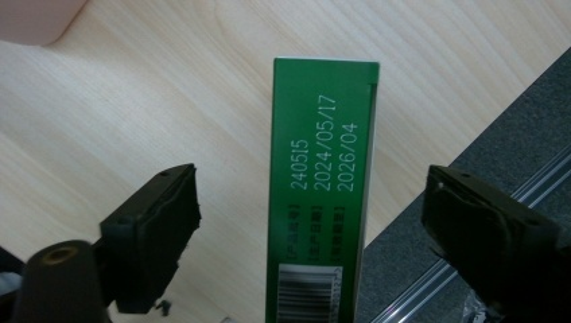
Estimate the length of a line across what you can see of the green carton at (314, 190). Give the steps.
Real span ≈ 2.7 cm
Edges: (269, 189), (366, 193)
Span in pixels = √((366 - 269)² + (193 - 189)²) = 97 px
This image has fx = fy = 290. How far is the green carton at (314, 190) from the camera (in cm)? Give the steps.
Distance from the camera = focal length · real span / span in pixels = 290 · 2.7 / 97 = 8.1 cm
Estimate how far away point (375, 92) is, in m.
0.078
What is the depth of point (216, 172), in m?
0.225
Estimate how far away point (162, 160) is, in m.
0.222
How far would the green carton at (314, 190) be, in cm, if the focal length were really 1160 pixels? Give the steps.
Distance from the camera = focal length · real span / span in pixels = 1160 · 2.7 / 97 = 32.3 cm
